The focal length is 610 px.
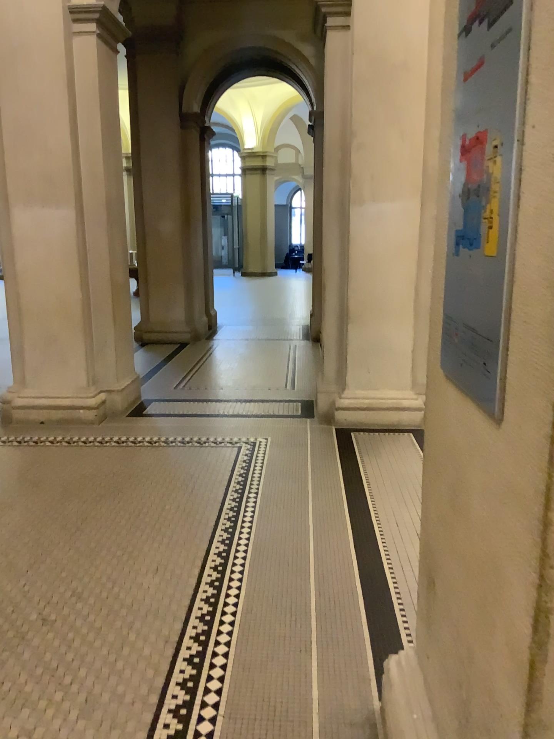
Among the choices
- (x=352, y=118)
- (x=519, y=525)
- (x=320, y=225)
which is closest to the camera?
(x=519, y=525)

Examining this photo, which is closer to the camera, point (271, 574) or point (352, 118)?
point (271, 574)

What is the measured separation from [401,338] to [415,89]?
187 centimetres

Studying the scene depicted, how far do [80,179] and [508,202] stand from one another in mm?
4434

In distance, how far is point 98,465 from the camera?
13.4ft

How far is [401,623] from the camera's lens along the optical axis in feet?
7.97

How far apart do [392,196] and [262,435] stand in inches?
81.4

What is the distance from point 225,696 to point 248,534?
3.69 feet

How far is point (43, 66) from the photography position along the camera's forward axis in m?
4.61

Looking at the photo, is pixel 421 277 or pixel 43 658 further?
pixel 421 277

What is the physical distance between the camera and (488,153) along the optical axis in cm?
112

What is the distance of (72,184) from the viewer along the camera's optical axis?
15.6 feet

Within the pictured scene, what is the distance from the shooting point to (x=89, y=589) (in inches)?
103

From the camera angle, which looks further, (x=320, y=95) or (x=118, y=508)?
(x=320, y=95)

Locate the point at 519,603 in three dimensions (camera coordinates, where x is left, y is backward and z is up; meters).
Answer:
(-0.38, -0.95, -0.37)

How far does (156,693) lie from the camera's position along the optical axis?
2.04m

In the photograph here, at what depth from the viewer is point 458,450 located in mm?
1345

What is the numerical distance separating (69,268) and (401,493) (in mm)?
3090

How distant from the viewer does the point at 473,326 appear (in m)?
1.20

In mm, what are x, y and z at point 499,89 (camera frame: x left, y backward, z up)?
(-382, -1051, 465)

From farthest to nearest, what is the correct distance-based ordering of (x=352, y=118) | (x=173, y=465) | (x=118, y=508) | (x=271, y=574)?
(x=352, y=118) > (x=173, y=465) > (x=118, y=508) > (x=271, y=574)

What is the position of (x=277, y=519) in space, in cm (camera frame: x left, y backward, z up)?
(-1, -329, -85)

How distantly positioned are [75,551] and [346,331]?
267 centimetres
